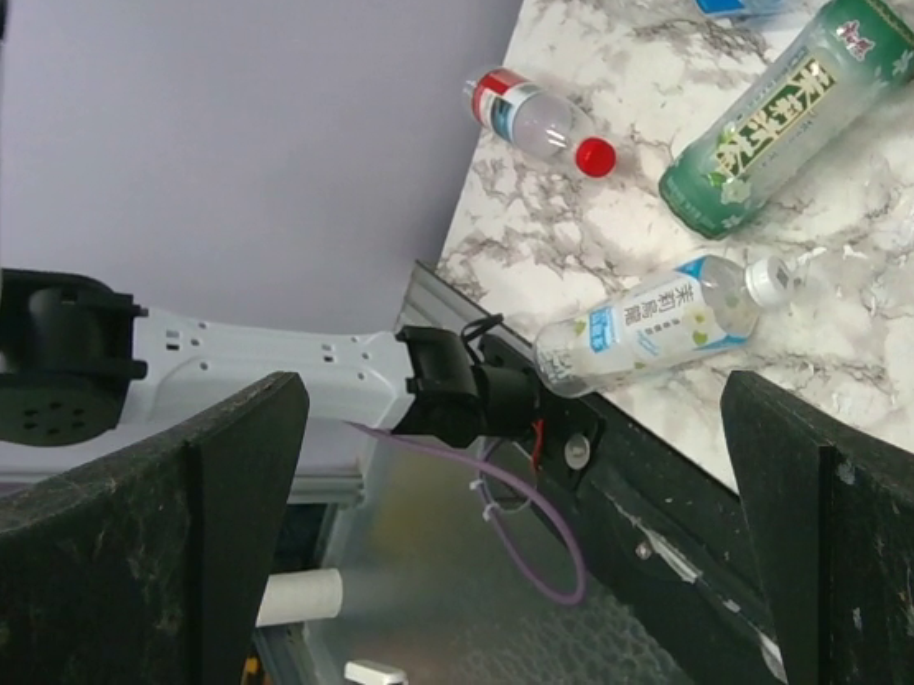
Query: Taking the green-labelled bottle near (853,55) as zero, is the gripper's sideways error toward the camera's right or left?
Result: left
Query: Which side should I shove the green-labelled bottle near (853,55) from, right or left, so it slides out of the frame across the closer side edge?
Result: left
